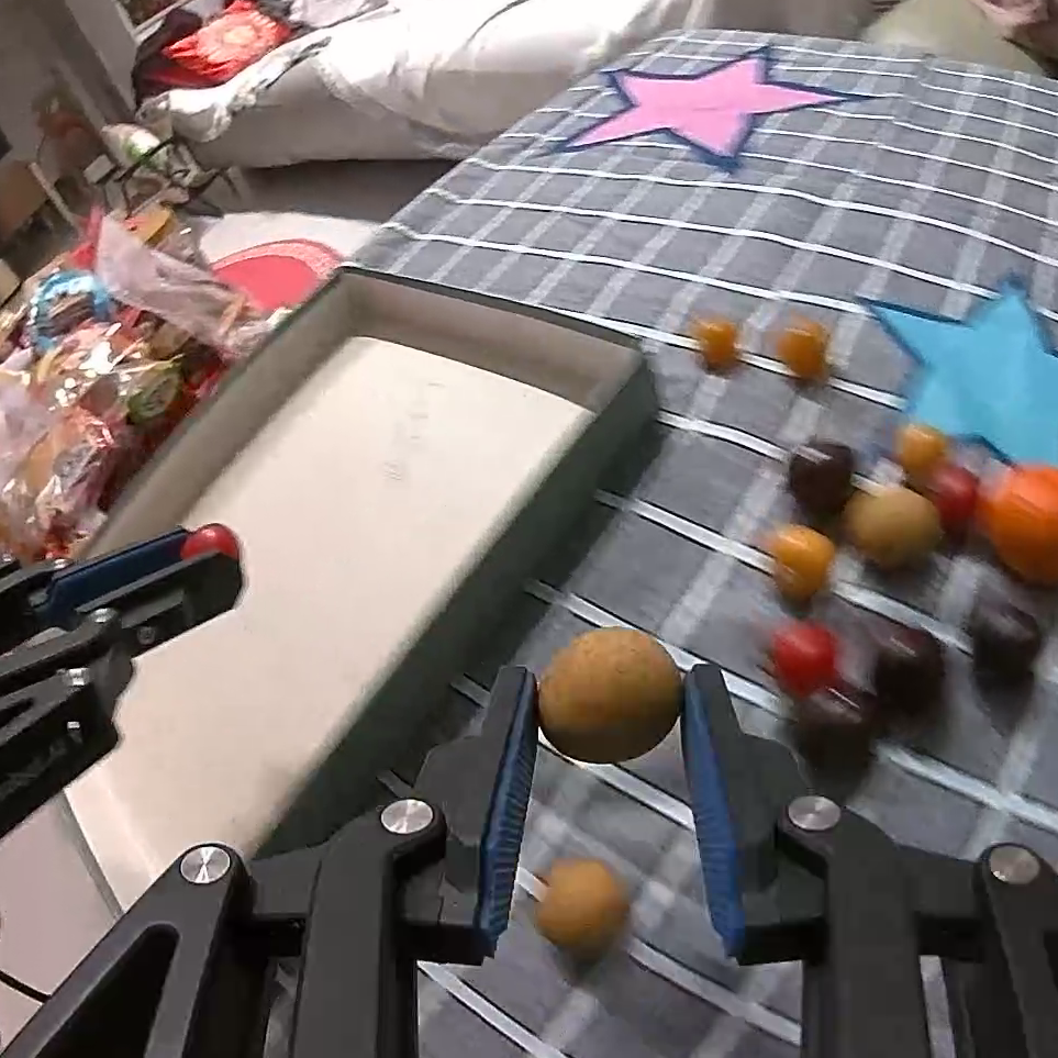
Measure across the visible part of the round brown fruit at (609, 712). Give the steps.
Actual size ≈ 2.5 cm
Edge pixels: (609, 626), (609, 764)
Size in pixels = 764 − 626 = 138 px
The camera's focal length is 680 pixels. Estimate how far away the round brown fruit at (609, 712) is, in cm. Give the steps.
Depth = focal length × actual size / size in pixels = 680 × 2.5 / 138 = 12.3 cm
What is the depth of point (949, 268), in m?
0.278
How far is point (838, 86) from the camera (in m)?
0.411
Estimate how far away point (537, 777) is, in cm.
20.0
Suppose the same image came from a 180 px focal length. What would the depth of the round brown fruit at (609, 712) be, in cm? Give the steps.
Depth = focal length × actual size / size in pixels = 180 × 2.5 / 138 = 3.3 cm
